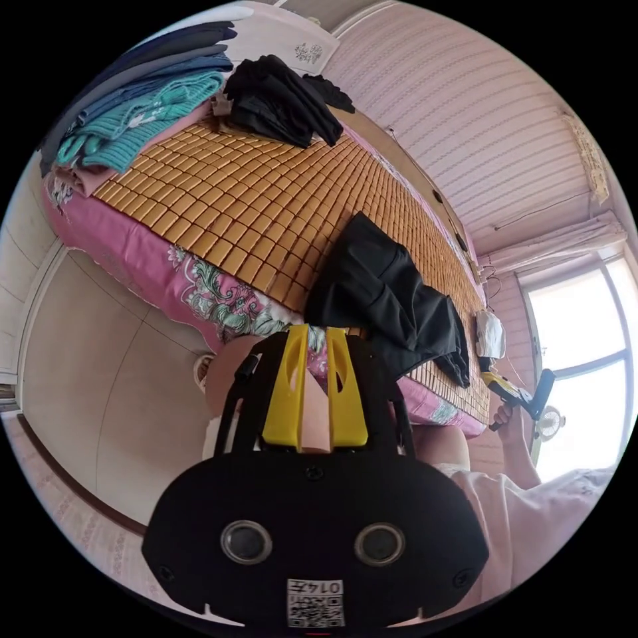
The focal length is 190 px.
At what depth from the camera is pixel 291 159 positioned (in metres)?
0.35

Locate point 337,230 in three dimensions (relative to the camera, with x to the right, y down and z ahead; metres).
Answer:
(0.036, -0.204, 0.372)

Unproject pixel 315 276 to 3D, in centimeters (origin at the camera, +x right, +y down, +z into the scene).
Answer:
(-1.0, -8.3, 31.2)

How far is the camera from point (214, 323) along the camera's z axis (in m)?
0.27

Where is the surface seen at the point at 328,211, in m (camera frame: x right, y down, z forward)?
(0.016, -0.252, 0.371)

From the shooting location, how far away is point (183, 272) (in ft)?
0.71

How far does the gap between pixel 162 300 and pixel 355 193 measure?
0.55m

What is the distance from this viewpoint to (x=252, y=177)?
284 millimetres

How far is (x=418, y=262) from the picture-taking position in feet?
1.91

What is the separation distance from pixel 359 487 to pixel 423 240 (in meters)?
0.84

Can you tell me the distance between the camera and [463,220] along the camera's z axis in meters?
1.62

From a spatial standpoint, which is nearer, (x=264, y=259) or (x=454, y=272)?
(x=264, y=259)

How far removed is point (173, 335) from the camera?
1.969ft

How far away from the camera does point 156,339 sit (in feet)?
1.83

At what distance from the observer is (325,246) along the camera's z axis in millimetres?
342

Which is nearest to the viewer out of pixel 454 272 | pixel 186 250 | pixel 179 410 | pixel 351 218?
pixel 186 250

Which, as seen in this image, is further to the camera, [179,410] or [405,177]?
[405,177]

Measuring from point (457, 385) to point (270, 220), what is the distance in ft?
2.58

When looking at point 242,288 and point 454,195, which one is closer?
point 242,288

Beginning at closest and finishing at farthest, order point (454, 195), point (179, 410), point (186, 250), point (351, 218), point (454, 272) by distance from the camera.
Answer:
point (186, 250), point (351, 218), point (179, 410), point (454, 272), point (454, 195)

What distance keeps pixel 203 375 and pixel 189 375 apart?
0.07m

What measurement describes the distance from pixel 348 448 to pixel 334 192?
1.690 feet

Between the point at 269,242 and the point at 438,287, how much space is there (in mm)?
651
